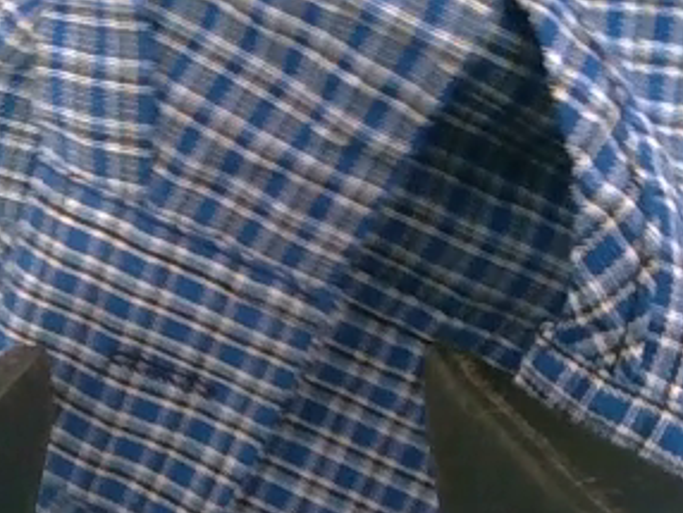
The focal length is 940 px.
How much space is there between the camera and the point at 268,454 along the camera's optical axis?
0.518 ft

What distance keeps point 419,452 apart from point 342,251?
0.04 meters

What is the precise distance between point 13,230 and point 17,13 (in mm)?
36

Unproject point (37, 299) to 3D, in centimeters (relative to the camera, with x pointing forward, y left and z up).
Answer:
(14.2, 4.7, -0.7)

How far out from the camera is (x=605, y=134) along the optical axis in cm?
13.2

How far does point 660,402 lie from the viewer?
144mm

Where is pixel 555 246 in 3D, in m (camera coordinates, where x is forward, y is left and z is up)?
(0.151, -0.033, 0.002)

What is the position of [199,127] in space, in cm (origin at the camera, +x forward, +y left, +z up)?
(13.4, 2.1, 1.9)

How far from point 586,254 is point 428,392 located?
0.03m

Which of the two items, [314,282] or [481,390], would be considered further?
[314,282]

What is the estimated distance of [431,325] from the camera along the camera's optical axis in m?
0.16

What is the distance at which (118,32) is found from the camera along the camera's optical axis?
5.00 inches

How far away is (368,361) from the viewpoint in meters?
0.16

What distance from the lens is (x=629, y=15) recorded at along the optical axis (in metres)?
0.15

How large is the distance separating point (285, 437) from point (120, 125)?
0.197 ft

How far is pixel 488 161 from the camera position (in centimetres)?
14.9

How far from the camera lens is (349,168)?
0.14 meters

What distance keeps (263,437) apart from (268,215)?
0.04m

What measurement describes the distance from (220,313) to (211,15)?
4.5 centimetres

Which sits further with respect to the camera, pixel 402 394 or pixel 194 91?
pixel 402 394
